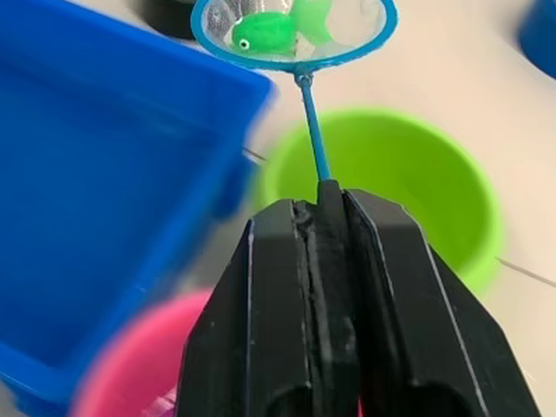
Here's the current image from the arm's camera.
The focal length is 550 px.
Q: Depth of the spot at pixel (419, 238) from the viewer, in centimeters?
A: About 7.1 centimeters
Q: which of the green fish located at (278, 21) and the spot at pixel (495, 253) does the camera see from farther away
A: The spot at pixel (495, 253)
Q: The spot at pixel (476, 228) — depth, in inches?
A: About 11.4 inches
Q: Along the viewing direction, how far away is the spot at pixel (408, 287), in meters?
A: About 0.064 meters
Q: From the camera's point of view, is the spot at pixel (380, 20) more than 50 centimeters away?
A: No
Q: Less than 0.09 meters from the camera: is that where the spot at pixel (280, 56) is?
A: No
